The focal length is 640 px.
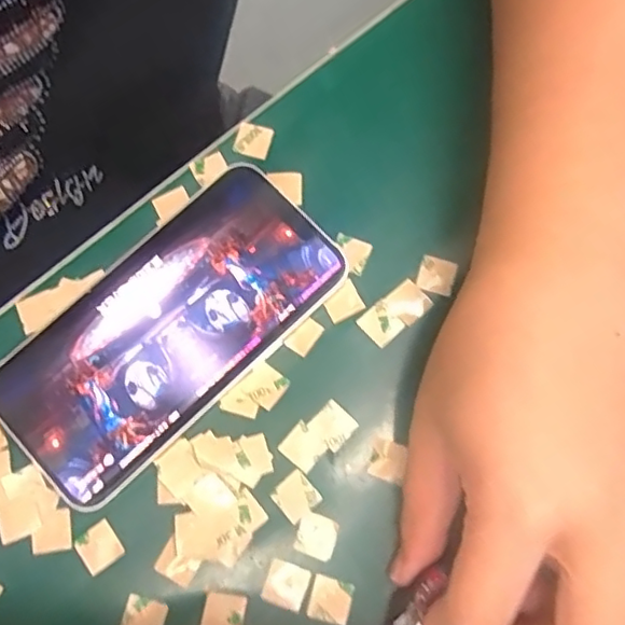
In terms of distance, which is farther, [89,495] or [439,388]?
[89,495]

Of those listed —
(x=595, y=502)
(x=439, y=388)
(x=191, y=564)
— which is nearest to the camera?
(x=595, y=502)

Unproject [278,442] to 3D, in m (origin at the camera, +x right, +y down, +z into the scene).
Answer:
(-0.014, 0.052, 0.252)

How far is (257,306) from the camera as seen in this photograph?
25.8 centimetres

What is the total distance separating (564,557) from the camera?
7.31 inches

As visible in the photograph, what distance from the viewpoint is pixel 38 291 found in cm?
26.7

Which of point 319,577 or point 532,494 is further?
point 319,577

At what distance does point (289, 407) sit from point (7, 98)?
16.2 centimetres

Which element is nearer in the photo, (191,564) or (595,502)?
(595,502)

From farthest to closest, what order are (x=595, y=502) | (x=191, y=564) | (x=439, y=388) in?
(x=191, y=564) → (x=439, y=388) → (x=595, y=502)

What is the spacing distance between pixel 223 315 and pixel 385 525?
104 mm

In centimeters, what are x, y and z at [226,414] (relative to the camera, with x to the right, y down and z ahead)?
(-3.5, 4.1, 25.4)

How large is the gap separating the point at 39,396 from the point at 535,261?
0.191 metres

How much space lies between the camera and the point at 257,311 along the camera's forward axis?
258 mm

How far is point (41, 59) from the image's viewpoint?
0.770 feet

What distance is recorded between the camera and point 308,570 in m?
0.240

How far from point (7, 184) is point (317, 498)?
0.183 m

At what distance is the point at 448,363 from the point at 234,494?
9.9cm

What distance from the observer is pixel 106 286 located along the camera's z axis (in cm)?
26.0

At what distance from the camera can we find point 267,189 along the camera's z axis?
0.270m

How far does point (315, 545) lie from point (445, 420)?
7.6 centimetres

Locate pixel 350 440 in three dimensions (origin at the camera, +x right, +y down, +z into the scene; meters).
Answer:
(0.015, 0.051, 0.254)

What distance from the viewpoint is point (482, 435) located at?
193 mm
